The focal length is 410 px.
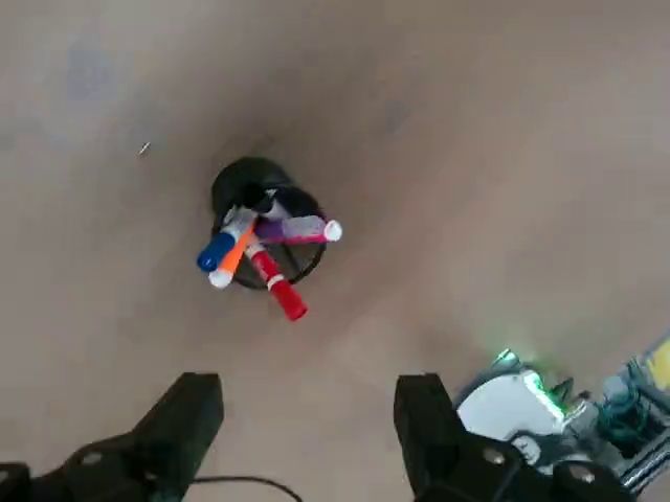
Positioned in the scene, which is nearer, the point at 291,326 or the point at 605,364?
the point at 291,326

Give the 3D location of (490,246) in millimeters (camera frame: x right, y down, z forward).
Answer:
(194, -12, 515)

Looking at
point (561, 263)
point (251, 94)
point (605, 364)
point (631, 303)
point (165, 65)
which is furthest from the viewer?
point (605, 364)

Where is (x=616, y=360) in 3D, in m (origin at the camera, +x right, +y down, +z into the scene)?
(0.516, 0.195, 0.745)

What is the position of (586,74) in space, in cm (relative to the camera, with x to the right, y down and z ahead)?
(27.6, -20.1, 44.6)

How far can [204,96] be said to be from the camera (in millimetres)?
337

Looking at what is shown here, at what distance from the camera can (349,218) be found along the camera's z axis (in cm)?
43.1

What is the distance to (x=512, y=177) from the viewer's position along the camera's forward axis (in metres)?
0.477

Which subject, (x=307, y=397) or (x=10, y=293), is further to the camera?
(x=307, y=397)

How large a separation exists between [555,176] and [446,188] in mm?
155

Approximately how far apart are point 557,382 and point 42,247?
2.536 ft

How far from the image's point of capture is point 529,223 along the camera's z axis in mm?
518

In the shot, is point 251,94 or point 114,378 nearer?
point 251,94

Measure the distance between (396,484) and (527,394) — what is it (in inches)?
10.74

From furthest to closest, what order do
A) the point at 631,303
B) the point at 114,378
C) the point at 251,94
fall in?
the point at 631,303, the point at 114,378, the point at 251,94

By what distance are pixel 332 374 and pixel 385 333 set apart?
8.8cm

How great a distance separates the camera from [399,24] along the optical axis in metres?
0.360

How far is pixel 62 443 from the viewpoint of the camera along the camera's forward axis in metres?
0.443

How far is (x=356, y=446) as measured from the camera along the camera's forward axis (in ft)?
1.987

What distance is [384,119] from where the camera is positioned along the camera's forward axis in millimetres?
396

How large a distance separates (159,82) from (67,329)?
0.251 metres

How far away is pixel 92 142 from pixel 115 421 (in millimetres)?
311

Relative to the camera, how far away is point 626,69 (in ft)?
1.509
